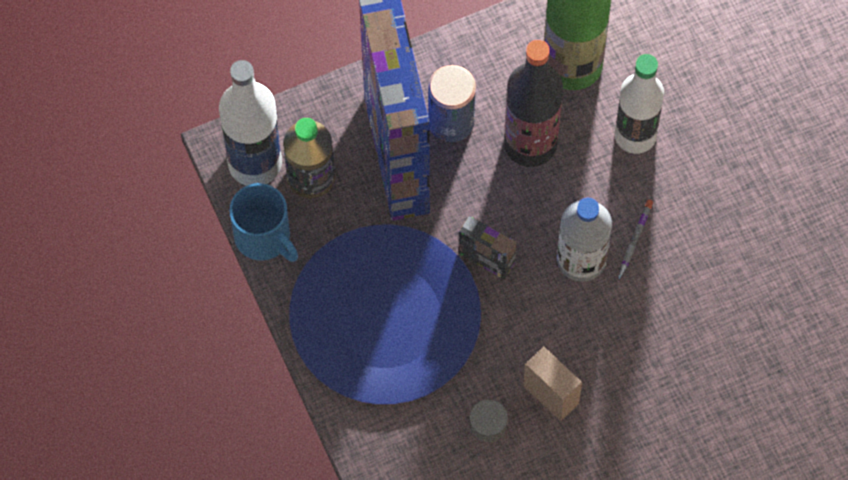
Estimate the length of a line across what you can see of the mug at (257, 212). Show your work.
Actual size ≈ 10.9 cm
Endpoints: (251, 184), (268, 259)
Size in the image = √((268 - 251)² + (259 - 184)²) = 77 px
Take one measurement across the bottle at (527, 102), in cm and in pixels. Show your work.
Actual size ≈ 7.3 cm
Endpoints: (506, 101), (560, 105)
Size in the image = √((560 - 506)² + (105 - 101)²) = 54 px
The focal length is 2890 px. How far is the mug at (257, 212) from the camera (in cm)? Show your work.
Distance from the camera = focal length · actual size / size in the image = 2890 · 10.9 / 77 = 409.1 cm
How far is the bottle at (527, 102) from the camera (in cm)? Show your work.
Distance from the camera = focal length · actual size / size in the image = 2890 · 7.3 / 54 = 390.7 cm
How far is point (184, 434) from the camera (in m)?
4.62
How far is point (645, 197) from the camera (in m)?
4.06
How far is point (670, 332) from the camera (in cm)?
398.1
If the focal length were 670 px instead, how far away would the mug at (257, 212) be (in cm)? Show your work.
Distance from the camera = focal length · actual size / size in the image = 670 · 10.9 / 77 = 94.8 cm
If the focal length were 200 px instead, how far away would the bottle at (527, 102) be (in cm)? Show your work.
Distance from the camera = focal length · actual size / size in the image = 200 · 7.3 / 54 = 27.0 cm
